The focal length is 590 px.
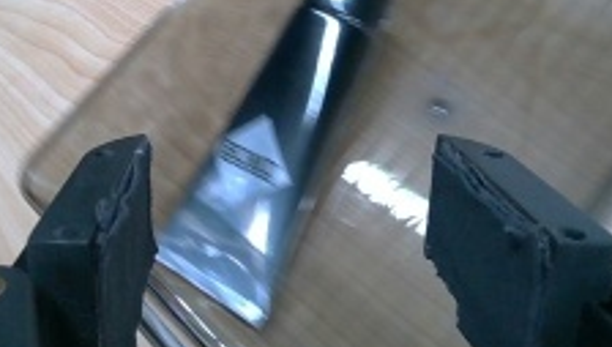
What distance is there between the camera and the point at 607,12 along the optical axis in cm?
24.9

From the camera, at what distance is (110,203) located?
0.077 m

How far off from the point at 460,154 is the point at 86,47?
28.8 centimetres

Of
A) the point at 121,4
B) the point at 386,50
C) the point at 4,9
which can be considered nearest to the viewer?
the point at 386,50

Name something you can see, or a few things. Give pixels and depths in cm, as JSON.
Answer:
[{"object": "black tube", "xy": [282, 140], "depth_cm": 23.6}]

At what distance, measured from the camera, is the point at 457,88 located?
0.253m

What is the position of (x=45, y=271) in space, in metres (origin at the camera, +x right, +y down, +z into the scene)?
(-0.031, 0.012, 0.068)

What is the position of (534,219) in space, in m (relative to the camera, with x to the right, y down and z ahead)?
(0.028, 0.006, 0.078)

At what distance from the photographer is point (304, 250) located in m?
0.243

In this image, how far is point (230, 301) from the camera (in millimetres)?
234

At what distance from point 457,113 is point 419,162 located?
0.086ft

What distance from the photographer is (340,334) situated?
22.6cm

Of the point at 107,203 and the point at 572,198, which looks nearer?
the point at 107,203

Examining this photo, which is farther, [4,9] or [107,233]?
[4,9]

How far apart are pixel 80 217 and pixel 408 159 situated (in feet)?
0.614

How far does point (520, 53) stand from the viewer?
0.827 feet

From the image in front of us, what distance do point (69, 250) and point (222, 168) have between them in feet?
0.581

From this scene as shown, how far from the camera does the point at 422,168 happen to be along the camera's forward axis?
9.60 inches
